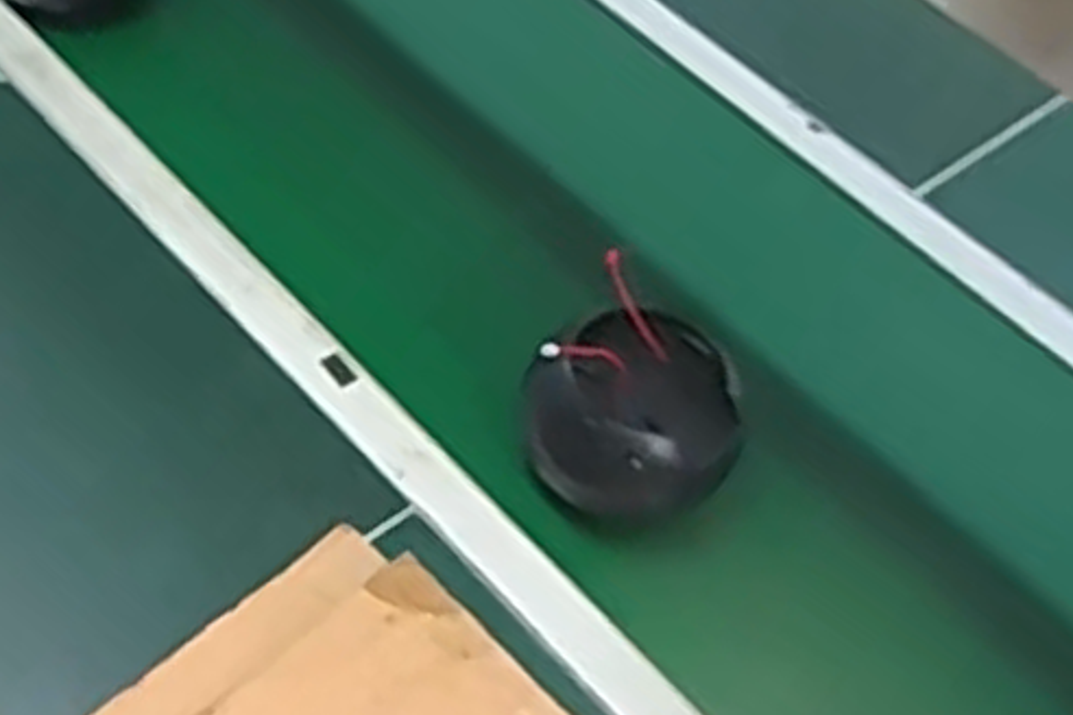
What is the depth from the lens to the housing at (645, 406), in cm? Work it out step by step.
Edge pixels: (618, 307), (618, 532)
Physical span parallel to the image plane ≈ 13.4 cm
Apparent span = 532 - 307 = 225 px
Focal length ≈ 1460 px
Depth = focal length * physical span / apparent span = 1460 * 13.4 / 225 = 87.0 cm
